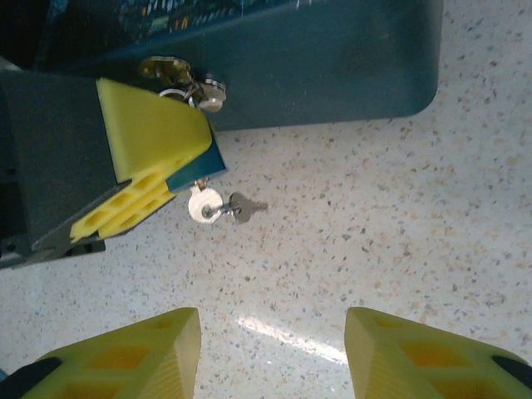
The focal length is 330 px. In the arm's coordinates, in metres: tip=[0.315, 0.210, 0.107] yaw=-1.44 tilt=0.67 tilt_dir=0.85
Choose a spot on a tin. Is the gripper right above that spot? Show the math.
Tin: at (332, 58)
Going straight down, the gripper lands at: (353, 269)
Offset right in the image ~ 0.015 m (measured parallel to the ground, though from here the point appears left of the landing spot)
Offset up in the image ~ 0.081 m
Image right, in the arm's axes = (cos(yaw), sin(yaw)) = (cos(-1.44), sin(-1.44)) = (0.130, -0.991)
Image up, in the arm's axes = (-sin(yaw), cos(yaw)) = (0.991, 0.130)
Move = offset right * image right + offset up * image up = 0.015 * (0.130, -0.991) + 0.081 * (0.991, 0.130) = (0.082, -0.004) m
Target = tip + move = (0.315, 0.210) + (0.082, -0.004) = (0.397, 0.206) m
Distance to move = sqrt(0.082**2 + (-0.004)**2) = 0.082 m
Lined up (within 0.02 m)? 0.082 >= 0.02, so no
